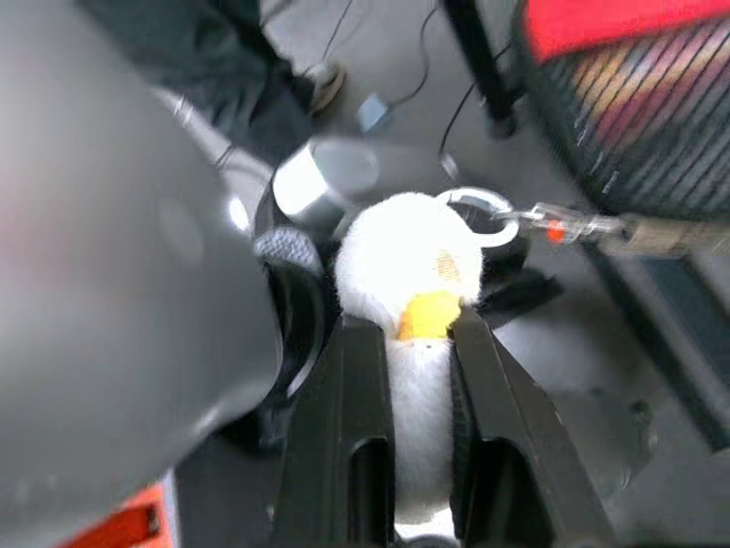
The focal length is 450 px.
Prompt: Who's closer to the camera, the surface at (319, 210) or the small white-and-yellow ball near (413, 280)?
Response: small white-and-yellow ball near (413, 280)

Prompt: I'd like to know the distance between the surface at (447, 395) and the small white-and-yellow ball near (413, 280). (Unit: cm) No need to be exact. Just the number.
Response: 2

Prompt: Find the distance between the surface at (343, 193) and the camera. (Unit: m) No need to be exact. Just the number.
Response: 0.31

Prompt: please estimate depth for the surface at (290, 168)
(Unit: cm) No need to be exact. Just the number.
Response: 33

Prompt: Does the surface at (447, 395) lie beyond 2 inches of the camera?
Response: yes

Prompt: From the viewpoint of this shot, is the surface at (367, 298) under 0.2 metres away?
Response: yes

